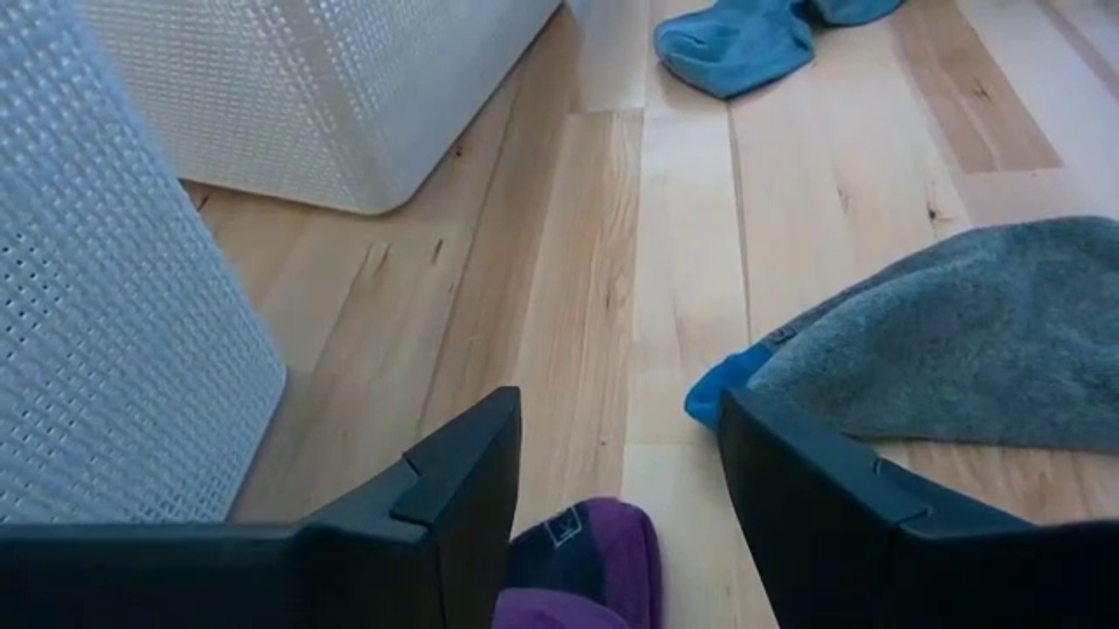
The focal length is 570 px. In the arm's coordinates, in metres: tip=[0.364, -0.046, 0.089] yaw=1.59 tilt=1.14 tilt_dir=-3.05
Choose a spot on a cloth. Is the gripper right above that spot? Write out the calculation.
Cloth: at (957, 350)
Going straight down, the gripper lands at: (640, 563)
Offset right in the image ≈ 0.104 m
Offset up in the image ≈ 0.053 m
Image right, in the arm's axes = (cos(yaw), sin(yaw)) = (cos(1.59), sin(1.59)) = (-0.019, 1.000)
Image up, in the arm's axes = (-sin(yaw), cos(yaw)) = (-1.000, -0.019)
Move = offset right × image right + offset up × image up = 0.104 × (-0.019, 1.000) + 0.053 × (-1.000, -0.019) = (-0.055, 0.103) m
New position = tip + move = (0.364, -0.046) + (-0.055, 0.103) = (0.309, 0.057) m
Distance to move = √((-0.055)² + 0.103²) = 0.117 m
Lined up (within 0.02 m)? 0.117 ≥ 0.02, so no
